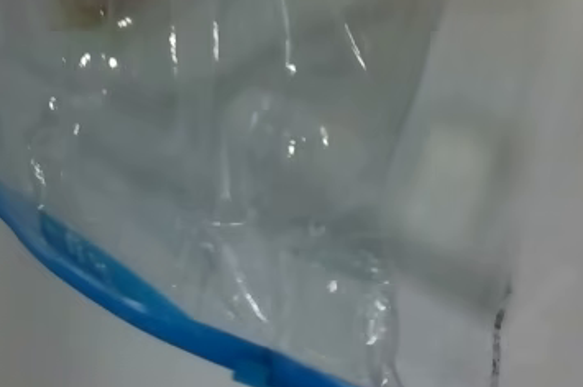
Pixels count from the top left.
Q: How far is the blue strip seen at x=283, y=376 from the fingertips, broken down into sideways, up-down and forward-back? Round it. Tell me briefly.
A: Should be 1 in right, 3 in down and 4 in forward.
